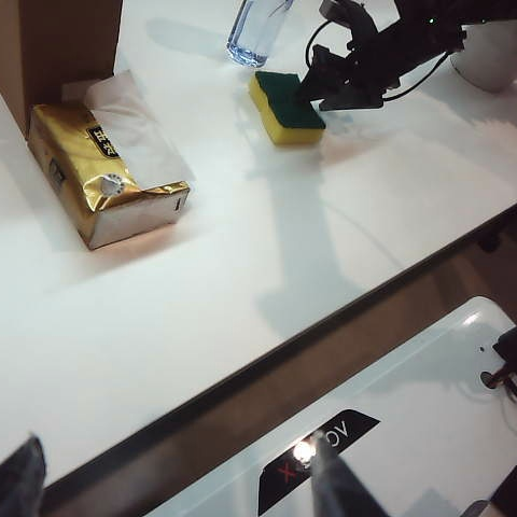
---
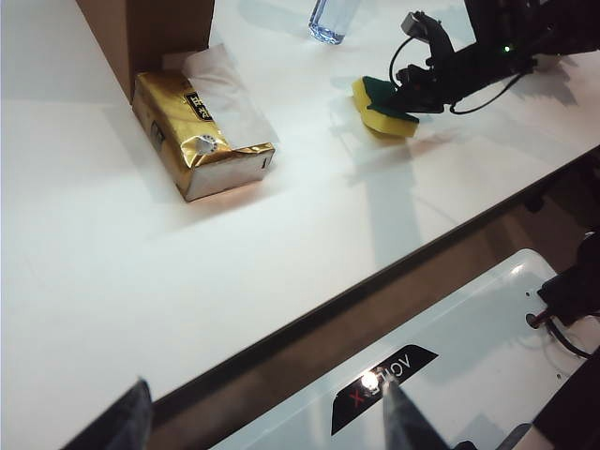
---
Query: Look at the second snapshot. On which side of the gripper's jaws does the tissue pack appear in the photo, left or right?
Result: Left
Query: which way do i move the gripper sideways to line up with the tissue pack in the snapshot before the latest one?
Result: Left
